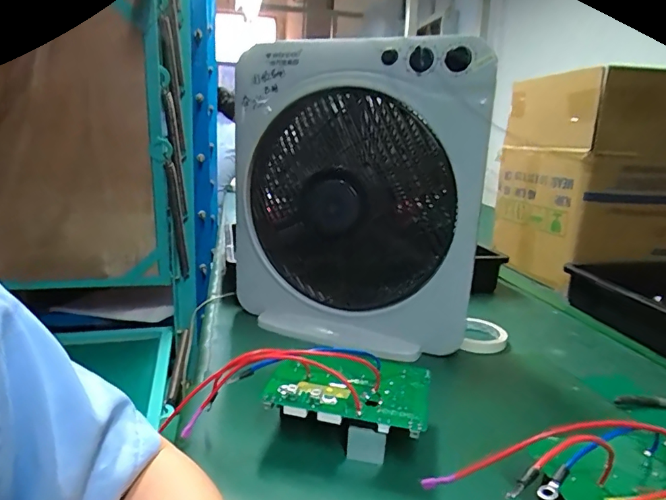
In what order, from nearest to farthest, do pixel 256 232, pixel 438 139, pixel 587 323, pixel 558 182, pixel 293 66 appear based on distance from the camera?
pixel 438 139, pixel 293 66, pixel 256 232, pixel 587 323, pixel 558 182

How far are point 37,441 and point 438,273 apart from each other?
52.1 cm

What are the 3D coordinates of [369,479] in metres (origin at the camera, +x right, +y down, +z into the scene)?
(0.034, 0.210, 0.431)

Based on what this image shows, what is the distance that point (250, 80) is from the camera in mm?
680

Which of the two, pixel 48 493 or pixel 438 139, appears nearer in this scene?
pixel 48 493

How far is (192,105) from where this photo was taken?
2.694ft

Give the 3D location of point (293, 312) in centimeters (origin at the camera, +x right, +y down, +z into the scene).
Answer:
(-6.1, 9.8, 73.0)

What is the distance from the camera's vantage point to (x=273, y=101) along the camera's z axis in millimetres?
668

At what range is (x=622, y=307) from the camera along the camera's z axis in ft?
2.434

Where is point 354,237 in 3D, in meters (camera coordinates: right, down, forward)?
(0.033, -0.019, 0.732)

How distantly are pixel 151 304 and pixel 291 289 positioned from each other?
47.0 centimetres

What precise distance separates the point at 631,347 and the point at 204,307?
28.21 inches

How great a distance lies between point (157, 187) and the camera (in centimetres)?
83.6

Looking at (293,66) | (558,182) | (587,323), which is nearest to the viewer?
(293,66)

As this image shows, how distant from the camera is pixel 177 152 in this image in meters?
0.823

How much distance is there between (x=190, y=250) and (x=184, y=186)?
13.3 cm

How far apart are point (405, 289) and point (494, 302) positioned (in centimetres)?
29.4

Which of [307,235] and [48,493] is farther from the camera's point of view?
[307,235]

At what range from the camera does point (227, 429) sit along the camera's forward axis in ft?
1.540

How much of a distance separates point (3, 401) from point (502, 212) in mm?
1054

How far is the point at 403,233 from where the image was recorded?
654 millimetres

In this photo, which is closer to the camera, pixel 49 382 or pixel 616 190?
pixel 49 382

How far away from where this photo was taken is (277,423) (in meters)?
0.490
